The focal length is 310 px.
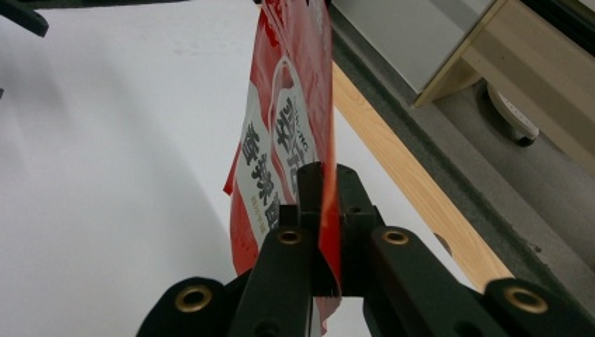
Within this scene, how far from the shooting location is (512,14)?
1.087 meters

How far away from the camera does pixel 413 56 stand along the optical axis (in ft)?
4.695

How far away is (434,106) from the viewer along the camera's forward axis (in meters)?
1.587

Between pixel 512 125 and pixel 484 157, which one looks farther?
pixel 512 125

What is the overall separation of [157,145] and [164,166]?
0.102 feet

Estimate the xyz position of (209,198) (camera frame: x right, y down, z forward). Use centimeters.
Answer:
(-9.8, 3.4, 34.2)

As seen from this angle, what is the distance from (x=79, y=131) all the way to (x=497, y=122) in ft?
6.156

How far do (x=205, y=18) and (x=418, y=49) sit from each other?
117.4 centimetres

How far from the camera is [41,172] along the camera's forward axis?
0.308 m

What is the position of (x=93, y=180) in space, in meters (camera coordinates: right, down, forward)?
(-0.214, 0.013, 0.318)

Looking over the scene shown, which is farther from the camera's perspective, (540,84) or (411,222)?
(540,84)

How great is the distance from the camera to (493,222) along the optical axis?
1.262 metres

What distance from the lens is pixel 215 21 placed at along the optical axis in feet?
1.684

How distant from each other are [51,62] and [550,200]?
1.849 m

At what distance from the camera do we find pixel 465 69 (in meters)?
1.457

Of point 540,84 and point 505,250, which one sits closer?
point 540,84

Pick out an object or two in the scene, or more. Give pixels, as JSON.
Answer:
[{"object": "packet", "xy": [284, 132]}]

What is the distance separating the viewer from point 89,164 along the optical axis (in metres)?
0.325
